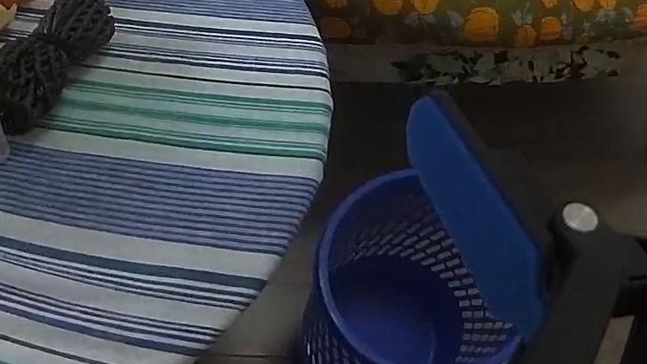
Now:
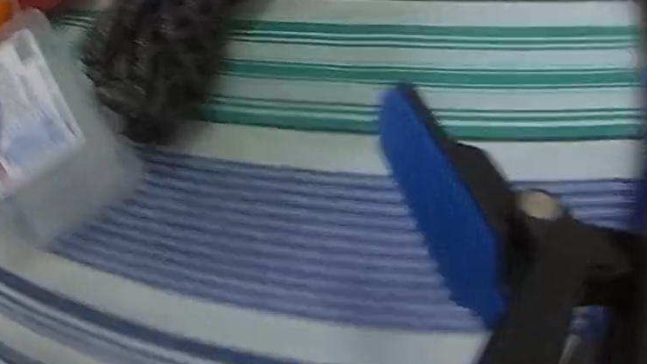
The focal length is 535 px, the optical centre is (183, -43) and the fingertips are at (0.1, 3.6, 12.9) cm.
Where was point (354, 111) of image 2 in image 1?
[139, 130]
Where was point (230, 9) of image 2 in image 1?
[69, 67]
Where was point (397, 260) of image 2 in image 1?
[160, 204]
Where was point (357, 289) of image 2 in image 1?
[135, 218]
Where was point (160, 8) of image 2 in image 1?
[33, 54]
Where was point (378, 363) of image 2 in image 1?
[143, 258]
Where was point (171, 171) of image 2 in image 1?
[24, 153]
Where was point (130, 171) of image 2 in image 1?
[0, 150]
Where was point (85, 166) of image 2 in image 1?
out of view
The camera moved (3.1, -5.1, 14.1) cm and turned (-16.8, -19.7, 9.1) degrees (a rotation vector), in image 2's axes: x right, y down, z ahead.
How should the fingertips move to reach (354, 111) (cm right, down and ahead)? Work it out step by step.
Match in image 1: (139, 130)
Lens distortion: significant, but it mostly cancels in the depth
Corrected for the turn = (139, 130) rotated by (16.8, 19.7, -9.1) degrees = (340, -40)
Parallax in y = -40 - 111 = -151 px
Pixels from centre = -40 - (-43) = 3 px
Depth = (focal length · move down - pixels from centre · move ahead) / parallax = (535 · (-5.1) - 3 · 14.1) / (-151) = (-2728.5 - 42.3) / (-151) = -2770.8 / (-151) = 18.3 cm
Right of the camera ≈ 6.3 cm
Down from the camera ≈ 5.7 cm
From the fingertips = (right, down, depth) - fingertips = (6.3, 5.7, 18.3) - (0.1, 3.6, 12.9) = (6.2, 2.1, 5.4) cm
Between the fingers? no
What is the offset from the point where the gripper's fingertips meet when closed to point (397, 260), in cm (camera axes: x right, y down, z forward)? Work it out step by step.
Match in image 1: (160, 204)
Lens distortion: too large to triangulate
Depth ≈ 14.2 cm
Right of the camera ≈ 6.9 cm
Down from the camera ≈ 9.8 cm
From the fingertips = (right, down, depth) - fingertips = (6.9, 9.8, 14.2) - (0.1, 3.6, 12.9) = (6.8, 6.2, 1.3) cm
Between the fingers? no
